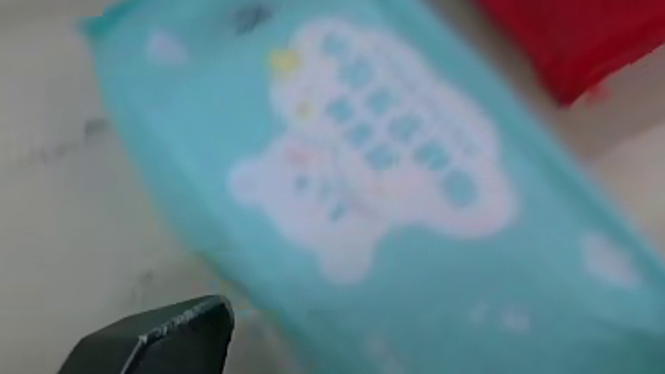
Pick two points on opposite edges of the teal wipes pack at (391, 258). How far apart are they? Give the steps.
Physical size ≈ 4.8 cm
Opposite edges: (293, 347), (541, 124)
Size in the image = √((541 − 293)² + (347 − 124)²) = 334 px
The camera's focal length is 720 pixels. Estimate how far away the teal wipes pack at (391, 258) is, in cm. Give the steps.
Depth = focal length × physical size / size in the image = 720 × 4.8 / 334 = 10.3 cm
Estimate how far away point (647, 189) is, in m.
0.117
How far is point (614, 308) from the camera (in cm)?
9.8
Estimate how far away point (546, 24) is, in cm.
12.2
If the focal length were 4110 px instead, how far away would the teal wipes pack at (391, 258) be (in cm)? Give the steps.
Depth = focal length × physical size / size in the image = 4110 × 4.8 / 334 = 59.1 cm
